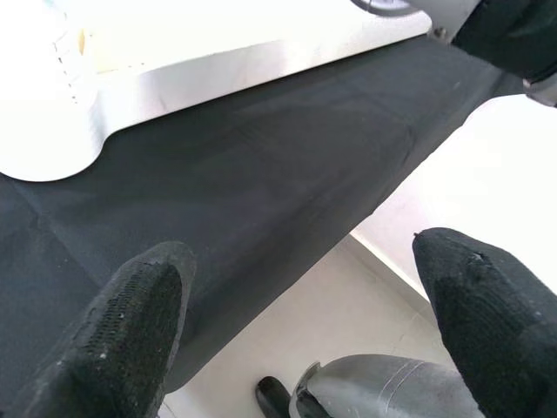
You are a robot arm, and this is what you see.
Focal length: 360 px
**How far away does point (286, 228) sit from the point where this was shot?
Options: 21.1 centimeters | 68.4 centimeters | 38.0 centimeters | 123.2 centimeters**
21.1 centimeters

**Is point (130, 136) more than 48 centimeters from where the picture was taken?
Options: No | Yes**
No

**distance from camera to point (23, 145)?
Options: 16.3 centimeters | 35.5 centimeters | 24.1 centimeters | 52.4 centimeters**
16.3 centimeters

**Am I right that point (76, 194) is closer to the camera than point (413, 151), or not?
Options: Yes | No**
Yes

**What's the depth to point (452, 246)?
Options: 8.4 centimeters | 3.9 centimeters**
8.4 centimeters

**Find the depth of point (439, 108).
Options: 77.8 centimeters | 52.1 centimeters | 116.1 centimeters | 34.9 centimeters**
34.9 centimeters

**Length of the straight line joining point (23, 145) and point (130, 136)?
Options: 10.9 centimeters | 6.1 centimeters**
6.1 centimeters

